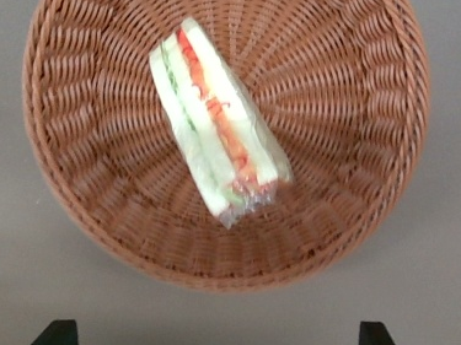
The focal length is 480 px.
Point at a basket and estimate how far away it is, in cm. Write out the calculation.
Pixel: (95, 22)
Endpoints: (28, 136), (420, 38)
Size in pixels = √((420 - 28)² + (136 - 38)²) = 404 px
Actual size ≈ 28.9 cm
Depth = focal length · actual size / size in pixels = 480 · 28.9 / 404 = 34.3 cm
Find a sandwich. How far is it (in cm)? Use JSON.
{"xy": [218, 133], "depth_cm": 29.9}
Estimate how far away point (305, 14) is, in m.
0.36
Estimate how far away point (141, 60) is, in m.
0.37
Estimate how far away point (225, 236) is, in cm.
40.7
